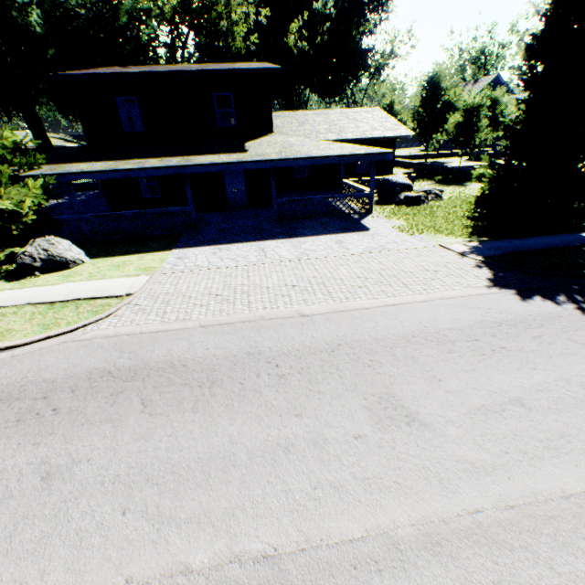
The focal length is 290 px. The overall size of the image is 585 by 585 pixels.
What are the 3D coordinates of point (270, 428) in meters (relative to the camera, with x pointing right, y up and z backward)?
(-0.33, -2.00, -4.30)

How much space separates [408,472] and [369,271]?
5.96 m

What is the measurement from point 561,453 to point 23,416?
786 centimetres

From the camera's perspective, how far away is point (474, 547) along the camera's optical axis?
297 cm

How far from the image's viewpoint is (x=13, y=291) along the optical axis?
8.84 meters

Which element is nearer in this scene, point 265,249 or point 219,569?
point 219,569

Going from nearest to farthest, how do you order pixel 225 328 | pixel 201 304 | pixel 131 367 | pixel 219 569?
pixel 219 569 → pixel 131 367 → pixel 225 328 → pixel 201 304

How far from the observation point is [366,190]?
50.7 ft

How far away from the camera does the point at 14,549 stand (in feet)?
10.3

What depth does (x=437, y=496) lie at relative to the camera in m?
3.40

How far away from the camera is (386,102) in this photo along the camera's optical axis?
36.5 meters

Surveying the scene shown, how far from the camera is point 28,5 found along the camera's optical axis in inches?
975

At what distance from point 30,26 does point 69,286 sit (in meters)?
29.7

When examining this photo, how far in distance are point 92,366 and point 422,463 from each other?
5.96 metres

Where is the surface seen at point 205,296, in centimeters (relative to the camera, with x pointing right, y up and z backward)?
(-238, -11, -798)

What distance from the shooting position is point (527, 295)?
285 inches

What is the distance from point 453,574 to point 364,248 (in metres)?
9.24

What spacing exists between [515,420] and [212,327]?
5701mm

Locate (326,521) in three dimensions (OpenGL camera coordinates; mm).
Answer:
(379, -2530, -3232)

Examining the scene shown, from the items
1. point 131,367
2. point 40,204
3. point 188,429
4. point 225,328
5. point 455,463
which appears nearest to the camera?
point 455,463

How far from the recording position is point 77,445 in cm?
420

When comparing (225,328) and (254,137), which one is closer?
(225,328)

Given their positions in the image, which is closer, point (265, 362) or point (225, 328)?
point (265, 362)
